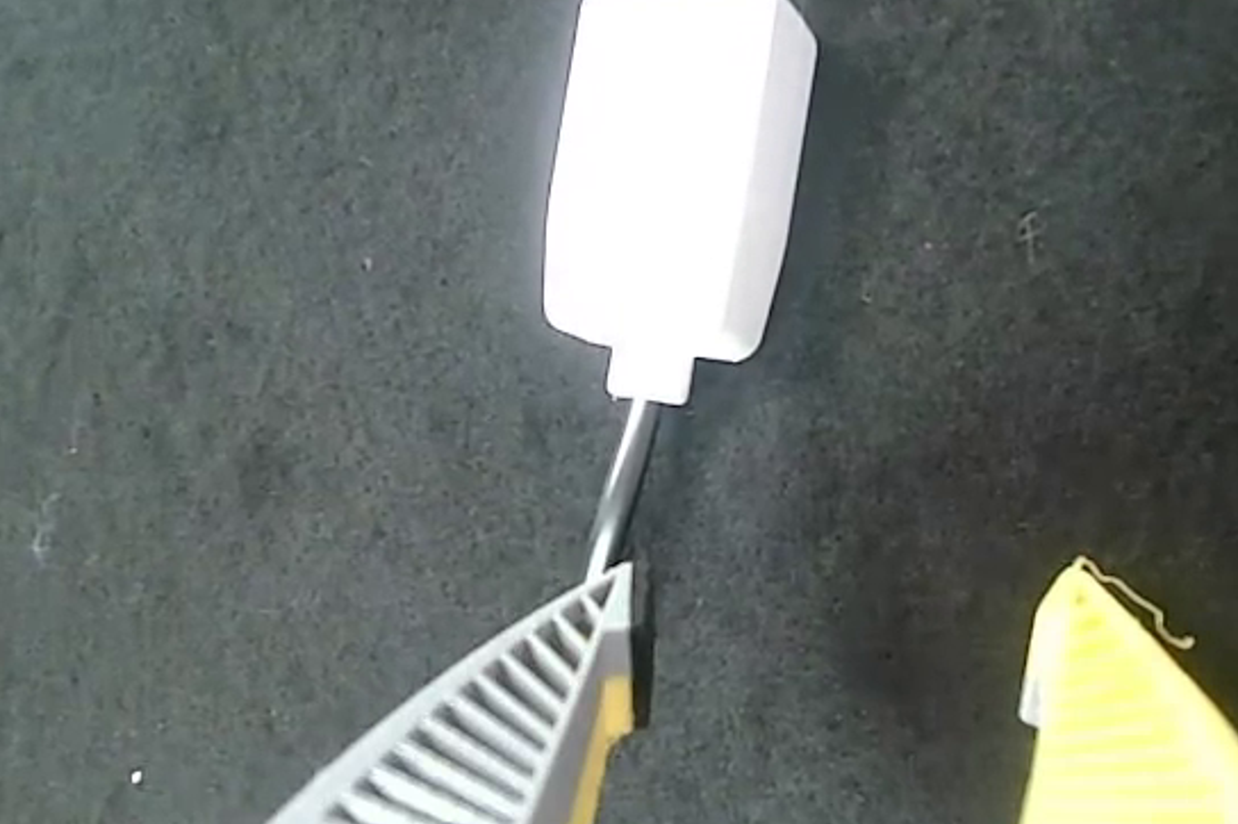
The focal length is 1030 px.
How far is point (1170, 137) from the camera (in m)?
0.132
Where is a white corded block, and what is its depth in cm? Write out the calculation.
Position in the image: (677, 162)
Edges: (553, 162), (793, 200)
Size in pixels = √((793 - 553)² + (200 - 162)²) = 243 px
Real size ≈ 3.4 cm
Distance from the camera = focal length × real size / size in pixels = 1030 × 3.4 / 243 = 14.4 cm
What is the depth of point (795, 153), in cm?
14.8
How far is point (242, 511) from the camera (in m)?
0.186
